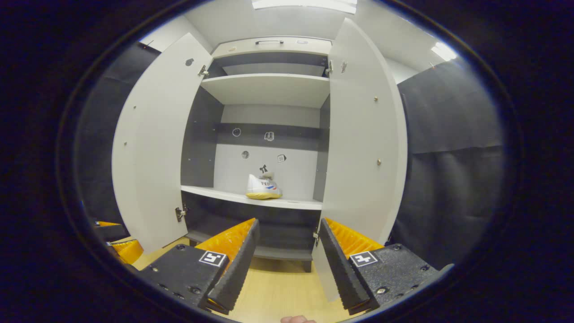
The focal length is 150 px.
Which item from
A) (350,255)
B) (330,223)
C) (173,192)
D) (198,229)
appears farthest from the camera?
(198,229)

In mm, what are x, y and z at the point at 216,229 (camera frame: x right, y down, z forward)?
(-290, 293, 475)

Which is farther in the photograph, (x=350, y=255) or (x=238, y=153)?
(x=238, y=153)

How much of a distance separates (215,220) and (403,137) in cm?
70.2

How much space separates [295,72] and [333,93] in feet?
1.140

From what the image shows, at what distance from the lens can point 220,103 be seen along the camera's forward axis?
59.9 cm

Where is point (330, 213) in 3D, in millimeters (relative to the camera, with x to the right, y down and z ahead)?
(98, 127, 307)

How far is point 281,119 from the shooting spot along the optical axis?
2.095 ft

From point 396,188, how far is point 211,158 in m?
0.684

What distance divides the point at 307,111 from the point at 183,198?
670 millimetres

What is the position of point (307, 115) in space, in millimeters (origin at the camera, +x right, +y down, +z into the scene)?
(93, -266, 635)

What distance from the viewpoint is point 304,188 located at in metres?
0.641

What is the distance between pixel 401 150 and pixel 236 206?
2.221 ft

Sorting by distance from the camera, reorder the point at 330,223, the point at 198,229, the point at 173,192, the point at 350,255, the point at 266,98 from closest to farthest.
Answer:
the point at 350,255 < the point at 330,223 < the point at 173,192 < the point at 198,229 < the point at 266,98

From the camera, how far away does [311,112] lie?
634 mm

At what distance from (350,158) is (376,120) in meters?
0.100

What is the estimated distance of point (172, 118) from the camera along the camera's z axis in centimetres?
30.9

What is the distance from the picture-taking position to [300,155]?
25.12 inches

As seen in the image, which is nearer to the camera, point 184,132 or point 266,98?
point 184,132

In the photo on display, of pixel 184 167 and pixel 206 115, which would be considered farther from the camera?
pixel 206 115

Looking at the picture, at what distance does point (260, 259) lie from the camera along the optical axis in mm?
458

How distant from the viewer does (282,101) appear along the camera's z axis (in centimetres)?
59.5

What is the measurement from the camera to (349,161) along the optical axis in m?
0.248
